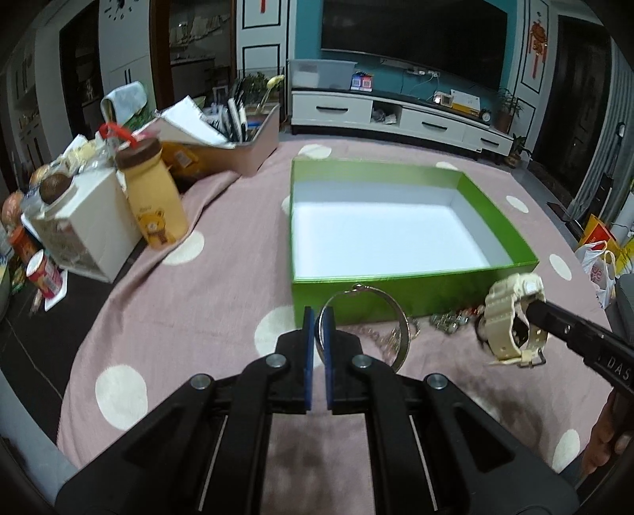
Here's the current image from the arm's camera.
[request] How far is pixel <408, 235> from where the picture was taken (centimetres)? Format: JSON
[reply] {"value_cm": 32.1}
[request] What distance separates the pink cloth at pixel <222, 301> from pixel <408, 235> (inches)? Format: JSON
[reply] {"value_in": 9.9}
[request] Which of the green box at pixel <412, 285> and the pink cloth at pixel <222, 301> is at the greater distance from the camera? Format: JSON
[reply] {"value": "pink cloth"}
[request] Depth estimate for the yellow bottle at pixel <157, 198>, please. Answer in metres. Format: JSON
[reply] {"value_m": 0.244}
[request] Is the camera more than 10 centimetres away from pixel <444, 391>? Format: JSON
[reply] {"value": false}
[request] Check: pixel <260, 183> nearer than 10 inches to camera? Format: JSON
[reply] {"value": false}
